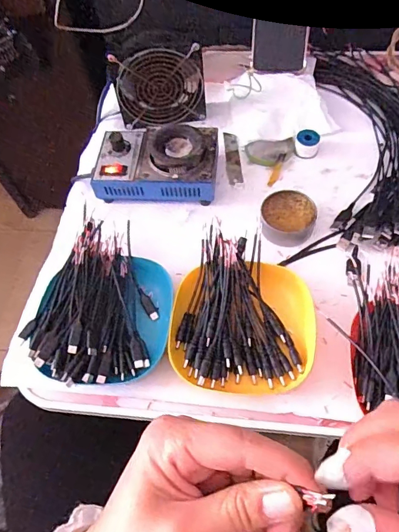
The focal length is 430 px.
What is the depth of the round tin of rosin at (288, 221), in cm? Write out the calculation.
Endpoints: (260, 216), (317, 216)
Real span ~ 6.7 cm
Span in the image = 317 - 260 = 57 px
Depth = focal length * real span / span in the image = 430 * 6.7 / 57 = 50.5 cm
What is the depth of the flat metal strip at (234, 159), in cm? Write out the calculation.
Endpoints: (228, 132), (235, 185)
Real span ~ 7.2 cm
Span in the image = sqrt((235 - 228)**2 + (185 - 132)**2) = 53 px
Depth = focal length * real span / span in the image = 430 * 7.2 / 53 = 58.4 cm
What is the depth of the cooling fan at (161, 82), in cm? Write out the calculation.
Endpoints: (114, 87), (204, 87)
Real span ~ 12.0 cm
Span in the image = 204 - 114 = 90 px
Depth = focal length * real span / span in the image = 430 * 12.0 / 90 = 57.3 cm
